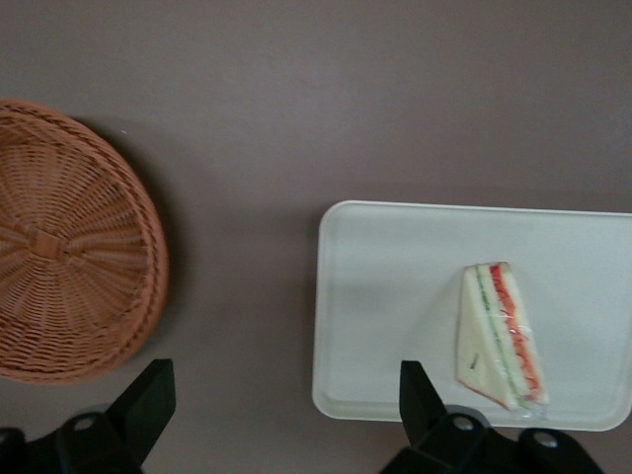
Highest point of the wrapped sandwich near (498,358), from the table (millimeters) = 107
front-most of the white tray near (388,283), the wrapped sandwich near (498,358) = wrapped sandwich
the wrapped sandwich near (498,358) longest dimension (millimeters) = 146
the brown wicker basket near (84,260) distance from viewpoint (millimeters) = 420
